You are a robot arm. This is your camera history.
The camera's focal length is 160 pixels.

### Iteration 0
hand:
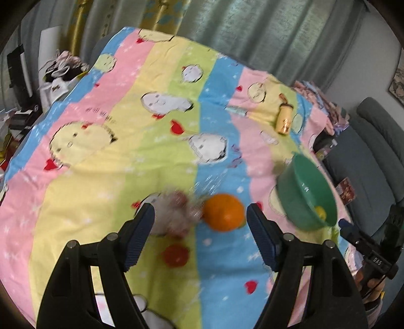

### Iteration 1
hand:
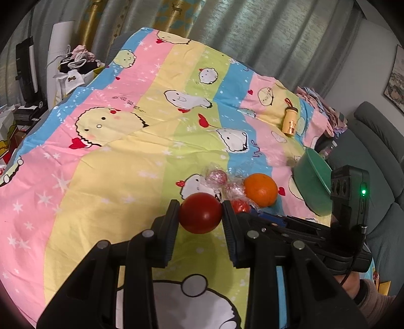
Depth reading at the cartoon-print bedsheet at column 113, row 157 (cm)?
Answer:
19.5 cm.
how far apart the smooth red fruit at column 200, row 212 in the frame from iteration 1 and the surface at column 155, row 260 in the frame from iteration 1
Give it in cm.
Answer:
4.7 cm.
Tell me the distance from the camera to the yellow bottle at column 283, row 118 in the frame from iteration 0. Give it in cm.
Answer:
59.0 cm.
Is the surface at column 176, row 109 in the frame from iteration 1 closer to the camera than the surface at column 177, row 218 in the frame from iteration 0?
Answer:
No.
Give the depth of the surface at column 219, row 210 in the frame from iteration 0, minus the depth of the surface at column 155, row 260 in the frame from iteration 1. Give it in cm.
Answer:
14.8 cm.
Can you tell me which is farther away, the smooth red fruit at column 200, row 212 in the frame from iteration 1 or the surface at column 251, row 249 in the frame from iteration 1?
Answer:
The smooth red fruit at column 200, row 212 in the frame from iteration 1.
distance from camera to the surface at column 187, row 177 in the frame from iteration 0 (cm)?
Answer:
28.5 cm.
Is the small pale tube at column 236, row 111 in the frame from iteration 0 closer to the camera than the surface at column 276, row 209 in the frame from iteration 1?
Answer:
No.
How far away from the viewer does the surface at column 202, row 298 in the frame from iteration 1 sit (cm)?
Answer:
11.6 cm.
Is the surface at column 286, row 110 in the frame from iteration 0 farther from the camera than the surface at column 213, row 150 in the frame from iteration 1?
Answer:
Yes.
